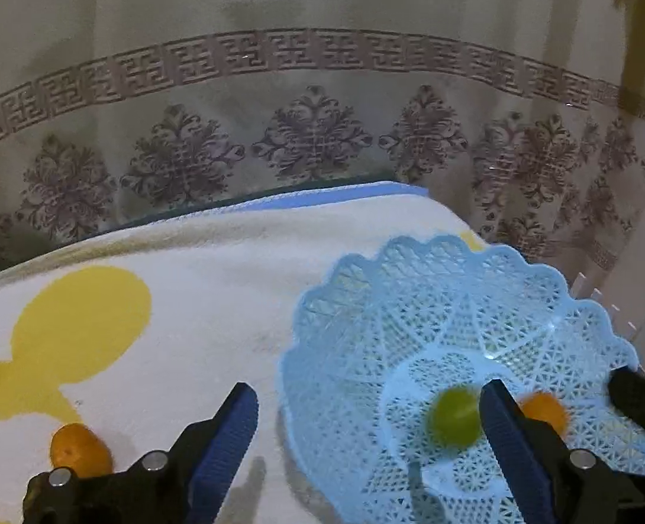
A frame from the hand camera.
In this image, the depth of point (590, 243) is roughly 29.0 in.
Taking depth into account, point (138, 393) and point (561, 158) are 21.9 in apart.
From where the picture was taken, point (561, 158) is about 16.5 in away.
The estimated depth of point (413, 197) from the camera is 15.4 in.
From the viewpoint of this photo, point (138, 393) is 8.2 in away.
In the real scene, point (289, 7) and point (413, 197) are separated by 9.9 in, point to point.
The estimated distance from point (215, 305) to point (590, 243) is 35.0 in.
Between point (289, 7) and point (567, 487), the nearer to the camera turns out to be point (567, 487).
